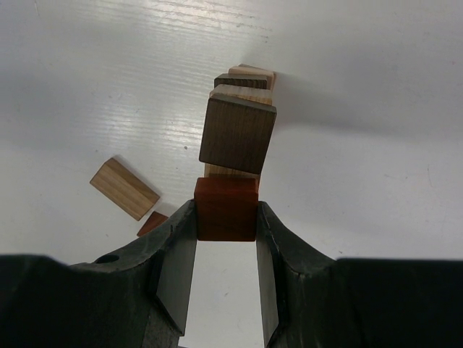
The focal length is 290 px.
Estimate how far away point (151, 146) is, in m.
0.262
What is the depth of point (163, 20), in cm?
21.8
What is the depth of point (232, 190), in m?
0.135
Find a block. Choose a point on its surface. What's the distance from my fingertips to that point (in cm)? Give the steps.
Where the fingertips would meet: at (227, 208), depth ≈ 14.9 cm
Block: at (113, 180), depth ≈ 26.5 cm
Forward = object depth - fingertip depth = 26.5 - 14.9 = 11.6 cm
Right of the fingertips ≈ -11.1 cm
Down from the fingertips ≈ -1.1 cm
Straight-line distance = √(forward² + right² + down²) = √(11.6² + (-11.1)² + (-1.1)²) = 16.1 cm
